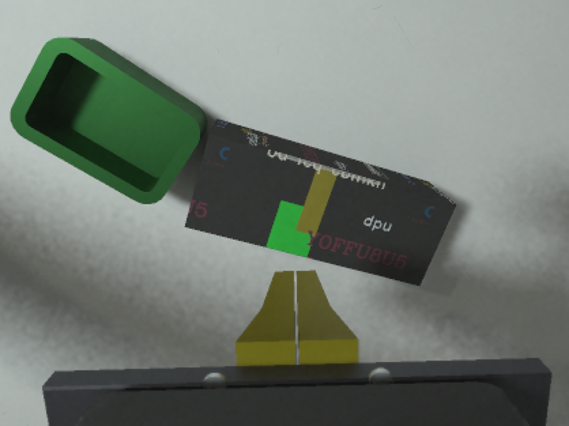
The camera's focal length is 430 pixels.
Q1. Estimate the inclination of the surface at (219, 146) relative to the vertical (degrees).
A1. 90

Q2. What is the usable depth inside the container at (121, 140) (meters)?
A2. 0.027

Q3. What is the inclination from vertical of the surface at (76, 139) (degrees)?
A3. 2

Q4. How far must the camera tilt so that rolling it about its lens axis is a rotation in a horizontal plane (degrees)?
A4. 22

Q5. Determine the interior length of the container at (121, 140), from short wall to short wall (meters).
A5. 0.071

